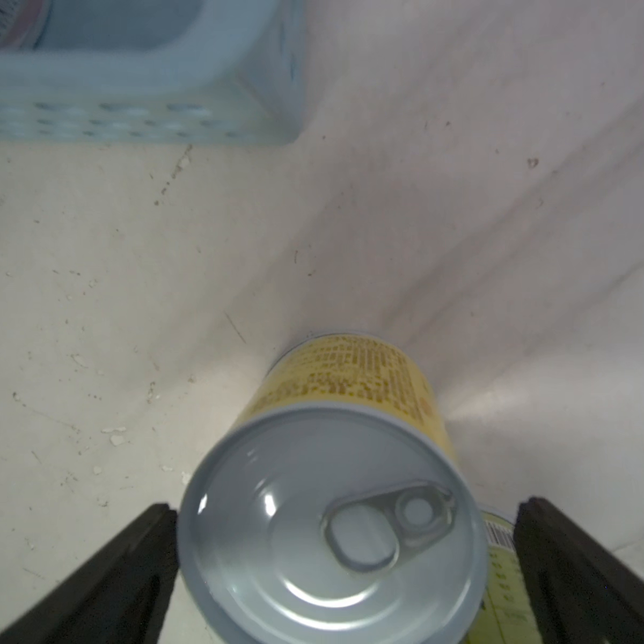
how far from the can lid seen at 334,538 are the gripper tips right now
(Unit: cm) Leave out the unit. 0.7
